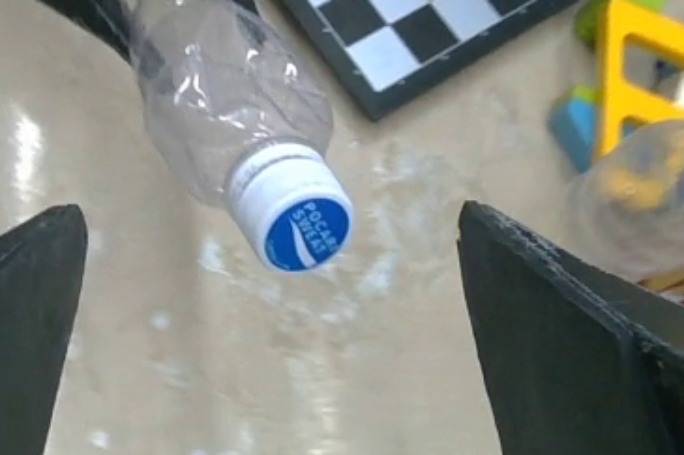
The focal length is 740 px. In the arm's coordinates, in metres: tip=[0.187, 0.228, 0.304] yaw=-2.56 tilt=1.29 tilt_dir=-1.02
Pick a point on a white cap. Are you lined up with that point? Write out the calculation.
White cap: at (289, 205)
Spot straight below the gripper: (216, 373)
Offset right in the picture ≈ 0.009 m
Offset up in the picture ≈ 0.017 m
Picture right, in the arm's axes = (cos(yaw), sin(yaw)) = (cos(-2.56), sin(-2.56)) = (-0.836, -0.549)
Picture up, in the arm's axes = (-sin(yaw), cos(yaw)) = (0.549, -0.836)
Move = offset right × picture right + offset up × picture up = 0.009 × (-0.836, -0.549) + 0.017 × (0.549, -0.836) = (0.002, -0.019) m
Goal = tip + move = (0.187, 0.228) + (0.002, -0.019) = (0.189, 0.209) m
Distance to move = √(0.002² + (-0.019)²) = 0.019 m
Lined up (within 0.02 m)? 0.019 < 0.02, so yes
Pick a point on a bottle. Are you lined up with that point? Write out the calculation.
Bottle: at (238, 117)
Spot straight below the gripper: (216, 373)
Offset right in the picture ≈ -0.004 m
Offset up in the picture ≈ 0.050 m
Picture right, in the arm's axes = (cos(yaw), sin(yaw)) = (cos(-2.56), sin(-2.56)) = (-0.836, -0.549)
Picture up, in the arm's axes = (-sin(yaw), cos(yaw)) = (0.549, -0.836)
Move = offset right × picture right + offset up × picture up = -0.004 × (-0.836, -0.549) + 0.050 × (0.549, -0.836) = (0.031, -0.040) m
Goal = tip + move = (0.187, 0.228) + (0.031, -0.040) = (0.218, 0.188) m
Distance to move = √(0.031² + (-0.040)²) = 0.051 m
Lined up (within 0.02 m)? 0.051 ≥ 0.02, so no
